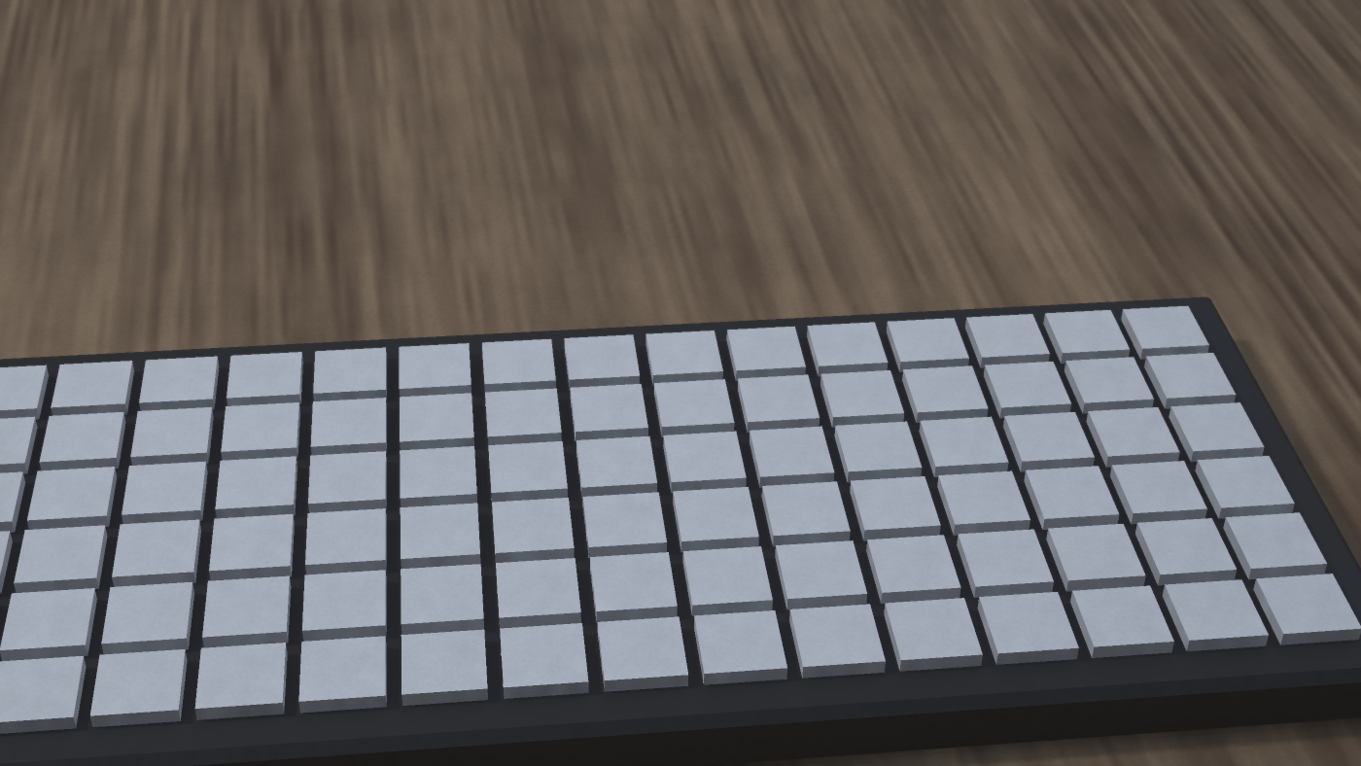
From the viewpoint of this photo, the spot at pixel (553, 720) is 38.6 cm away.
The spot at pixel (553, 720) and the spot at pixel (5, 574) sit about 11.8 cm from each other.
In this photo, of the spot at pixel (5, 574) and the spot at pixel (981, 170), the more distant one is the spot at pixel (981, 170).
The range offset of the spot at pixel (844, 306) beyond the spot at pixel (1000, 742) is 12.1 cm.
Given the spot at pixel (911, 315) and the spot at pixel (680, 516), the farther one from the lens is the spot at pixel (911, 315).
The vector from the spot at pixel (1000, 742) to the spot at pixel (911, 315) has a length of 12.7 cm.
